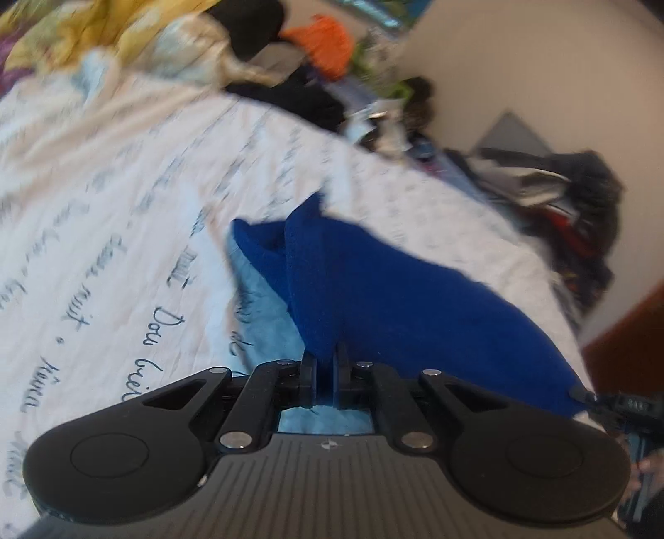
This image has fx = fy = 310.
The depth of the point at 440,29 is 198.1 centimetres.
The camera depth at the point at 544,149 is 174.0 centimetres.
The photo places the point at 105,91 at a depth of 30.5 centimetres.
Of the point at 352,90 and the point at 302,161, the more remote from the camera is the point at 352,90.
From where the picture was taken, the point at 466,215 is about 73.9 centimetres away.
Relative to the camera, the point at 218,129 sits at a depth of 41.7 centimetres.
